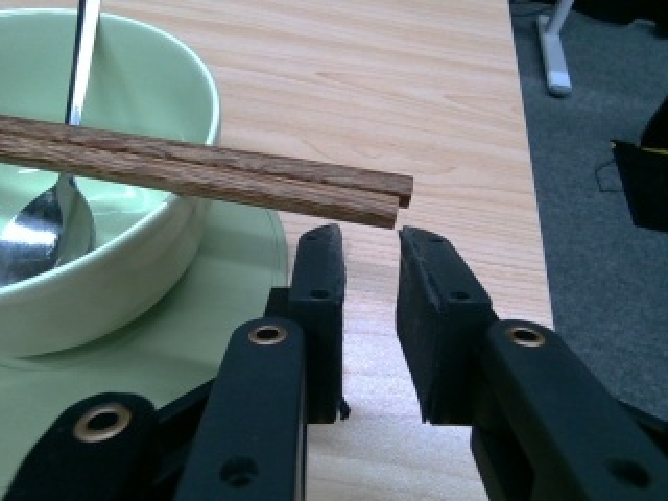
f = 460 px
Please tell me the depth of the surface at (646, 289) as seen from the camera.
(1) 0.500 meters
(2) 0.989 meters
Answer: 2
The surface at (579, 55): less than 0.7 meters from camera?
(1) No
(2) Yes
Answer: 1
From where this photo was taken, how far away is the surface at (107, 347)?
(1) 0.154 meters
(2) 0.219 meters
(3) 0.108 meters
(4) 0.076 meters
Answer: 1
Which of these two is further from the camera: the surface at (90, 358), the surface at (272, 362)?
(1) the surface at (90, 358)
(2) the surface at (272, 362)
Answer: 1
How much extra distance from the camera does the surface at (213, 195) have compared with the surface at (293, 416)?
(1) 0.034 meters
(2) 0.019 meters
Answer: 1
